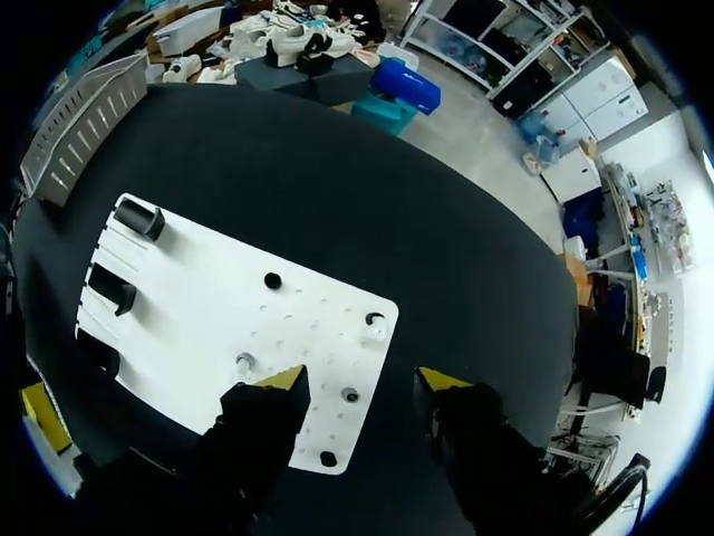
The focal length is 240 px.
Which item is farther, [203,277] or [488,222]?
[488,222]

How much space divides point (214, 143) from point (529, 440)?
1.822 feet

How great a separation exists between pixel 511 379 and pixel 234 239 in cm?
32.7

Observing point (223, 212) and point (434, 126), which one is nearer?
point (223, 212)

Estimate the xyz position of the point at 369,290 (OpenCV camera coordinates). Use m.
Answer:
(0.006, 0.009, 0.192)

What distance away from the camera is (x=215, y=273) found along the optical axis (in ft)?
0.497

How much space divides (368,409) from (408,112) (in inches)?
46.21

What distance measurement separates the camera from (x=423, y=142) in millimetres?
1282

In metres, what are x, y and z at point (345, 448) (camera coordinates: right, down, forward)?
(-0.013, 0.136, 0.155)

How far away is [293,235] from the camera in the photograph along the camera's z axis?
0.183 meters

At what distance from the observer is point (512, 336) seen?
0.234 metres

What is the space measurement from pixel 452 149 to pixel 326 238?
5.268 feet

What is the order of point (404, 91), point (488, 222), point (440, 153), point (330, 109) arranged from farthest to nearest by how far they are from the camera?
point (440, 153) > point (404, 91) > point (488, 222) > point (330, 109)

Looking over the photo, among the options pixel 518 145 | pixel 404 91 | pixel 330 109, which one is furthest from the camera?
pixel 518 145

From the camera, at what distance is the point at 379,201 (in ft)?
0.693

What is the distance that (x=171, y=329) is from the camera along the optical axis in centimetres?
13.3

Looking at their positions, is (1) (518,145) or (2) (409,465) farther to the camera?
(1) (518,145)

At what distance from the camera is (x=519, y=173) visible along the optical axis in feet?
5.257

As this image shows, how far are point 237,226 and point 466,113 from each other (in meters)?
2.270

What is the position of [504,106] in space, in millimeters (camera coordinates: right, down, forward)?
(1594, -1940, 1719)

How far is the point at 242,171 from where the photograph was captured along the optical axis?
17.8 cm

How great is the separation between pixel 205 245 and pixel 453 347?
9.20 inches

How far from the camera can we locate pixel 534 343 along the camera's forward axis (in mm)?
248
